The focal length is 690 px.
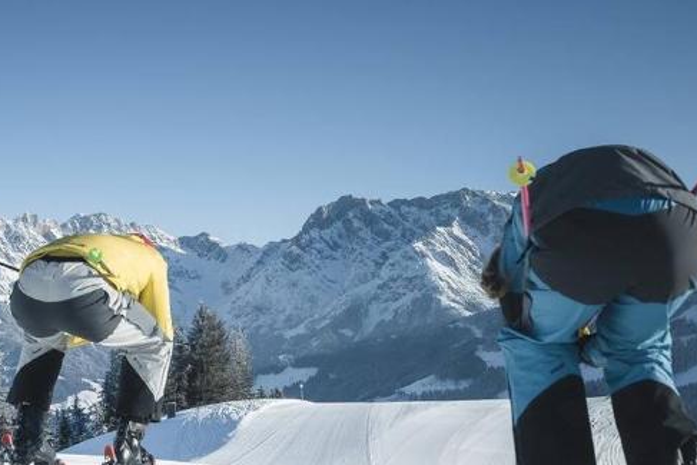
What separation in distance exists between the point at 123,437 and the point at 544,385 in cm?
416

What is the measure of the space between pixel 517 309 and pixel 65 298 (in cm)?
334

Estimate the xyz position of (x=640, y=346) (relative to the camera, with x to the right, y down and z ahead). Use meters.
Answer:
(1.47, 0.59, 3.53)

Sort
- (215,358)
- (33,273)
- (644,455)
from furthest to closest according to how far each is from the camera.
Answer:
(215,358), (33,273), (644,455)

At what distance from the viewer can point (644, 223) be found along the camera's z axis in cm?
329

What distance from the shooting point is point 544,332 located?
3651 millimetres

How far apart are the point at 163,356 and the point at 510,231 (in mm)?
3438

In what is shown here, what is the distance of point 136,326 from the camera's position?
18.5 feet

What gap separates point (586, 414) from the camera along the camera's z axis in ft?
11.9

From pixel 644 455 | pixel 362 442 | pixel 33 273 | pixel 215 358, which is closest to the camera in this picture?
pixel 644 455

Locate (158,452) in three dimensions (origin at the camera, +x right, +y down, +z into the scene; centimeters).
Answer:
(-674, 785, 2393)

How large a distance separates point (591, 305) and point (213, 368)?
132 ft

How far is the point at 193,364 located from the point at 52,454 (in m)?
35.8

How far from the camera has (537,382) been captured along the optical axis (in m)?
3.66

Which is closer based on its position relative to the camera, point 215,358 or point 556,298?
point 556,298

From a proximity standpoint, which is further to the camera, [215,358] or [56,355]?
[215,358]

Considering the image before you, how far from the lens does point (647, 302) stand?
11.3 feet

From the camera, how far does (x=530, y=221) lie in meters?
3.51

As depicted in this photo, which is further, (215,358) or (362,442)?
(215,358)

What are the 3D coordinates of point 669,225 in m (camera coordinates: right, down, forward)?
(1.51, -0.02, 3.33)

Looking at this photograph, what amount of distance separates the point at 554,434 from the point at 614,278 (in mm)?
852

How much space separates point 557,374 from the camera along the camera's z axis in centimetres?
363

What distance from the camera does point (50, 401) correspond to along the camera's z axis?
235 inches
